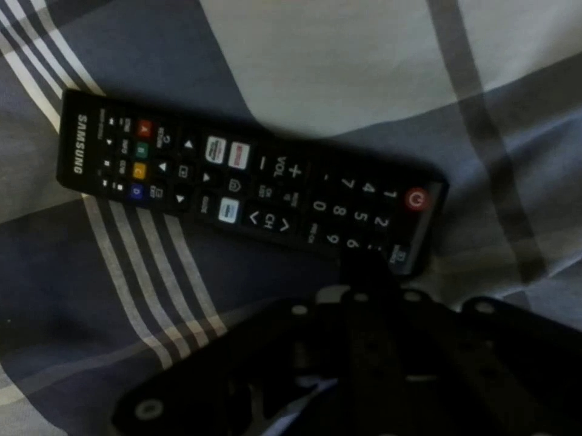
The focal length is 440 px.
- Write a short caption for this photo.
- Robot gripper beside a TV remote
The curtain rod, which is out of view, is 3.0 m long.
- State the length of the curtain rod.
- The curtain rod is 3.0 m long.
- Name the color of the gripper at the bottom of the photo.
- Black
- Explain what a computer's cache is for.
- A cache keeps frequently used data close at hand so the computer can access it faster.
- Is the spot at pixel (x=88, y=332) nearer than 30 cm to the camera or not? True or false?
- true
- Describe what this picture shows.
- A black Samsung remote control lies on plaid fabric, with a dark robotic gripper reaching in from the bottom of the frame.
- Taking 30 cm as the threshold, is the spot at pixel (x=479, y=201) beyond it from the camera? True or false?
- false
